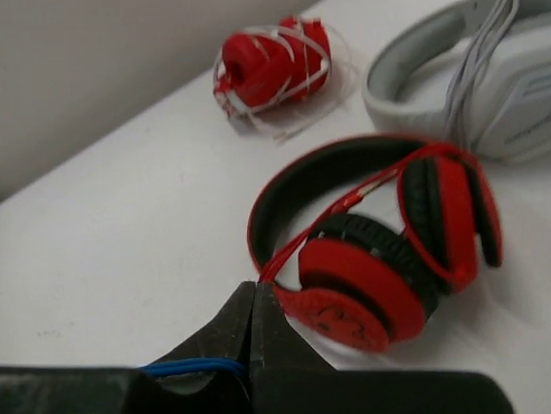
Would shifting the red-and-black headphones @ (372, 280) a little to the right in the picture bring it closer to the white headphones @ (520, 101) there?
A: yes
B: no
A
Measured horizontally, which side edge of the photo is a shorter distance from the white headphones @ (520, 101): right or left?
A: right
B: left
A
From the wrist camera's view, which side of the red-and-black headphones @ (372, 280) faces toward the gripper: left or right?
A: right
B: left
B
